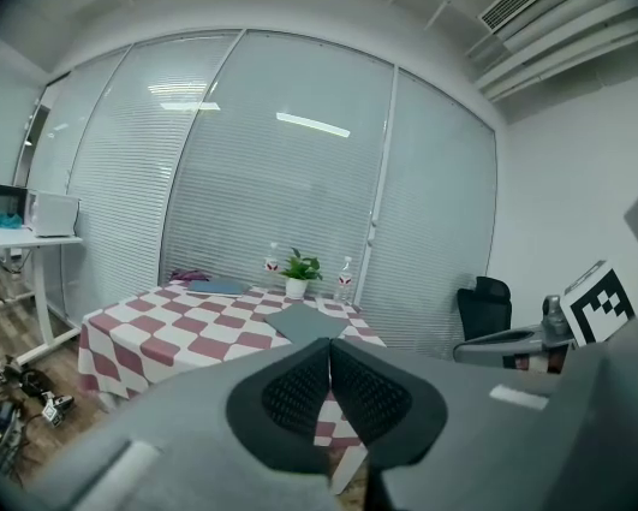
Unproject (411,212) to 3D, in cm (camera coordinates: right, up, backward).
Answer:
(54.9, 25.8, -98.7)

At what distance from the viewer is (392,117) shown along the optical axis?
2.983 ft

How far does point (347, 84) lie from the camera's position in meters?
0.853

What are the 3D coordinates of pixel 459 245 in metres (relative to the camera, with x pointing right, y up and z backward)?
(0.979, 0.064, -1.066)

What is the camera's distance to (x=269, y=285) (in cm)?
87.6

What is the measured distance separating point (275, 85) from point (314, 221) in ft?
2.748

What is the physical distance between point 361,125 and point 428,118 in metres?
0.555

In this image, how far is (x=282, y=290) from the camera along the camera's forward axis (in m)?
0.887

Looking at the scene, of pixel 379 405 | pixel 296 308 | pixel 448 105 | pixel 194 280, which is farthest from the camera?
pixel 448 105

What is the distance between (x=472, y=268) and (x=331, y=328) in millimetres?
1279

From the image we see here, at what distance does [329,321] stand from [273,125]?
3.198 feet

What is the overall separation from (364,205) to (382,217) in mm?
126

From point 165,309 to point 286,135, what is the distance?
929 mm

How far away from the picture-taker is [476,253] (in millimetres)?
1100

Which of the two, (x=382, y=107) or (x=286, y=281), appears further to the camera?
(x=382, y=107)

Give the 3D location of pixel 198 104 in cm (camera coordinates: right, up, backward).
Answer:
(-69.5, 85.3, -74.4)

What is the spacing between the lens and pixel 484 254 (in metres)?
1.118

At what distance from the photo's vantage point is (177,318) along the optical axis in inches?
16.31

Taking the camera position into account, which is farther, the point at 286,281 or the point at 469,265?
the point at 469,265

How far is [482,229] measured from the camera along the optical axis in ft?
3.583

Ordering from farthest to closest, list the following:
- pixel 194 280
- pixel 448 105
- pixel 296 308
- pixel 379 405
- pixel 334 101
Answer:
pixel 448 105, pixel 334 101, pixel 194 280, pixel 296 308, pixel 379 405

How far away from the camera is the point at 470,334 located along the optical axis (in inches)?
38.08

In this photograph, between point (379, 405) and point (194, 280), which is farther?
point (194, 280)
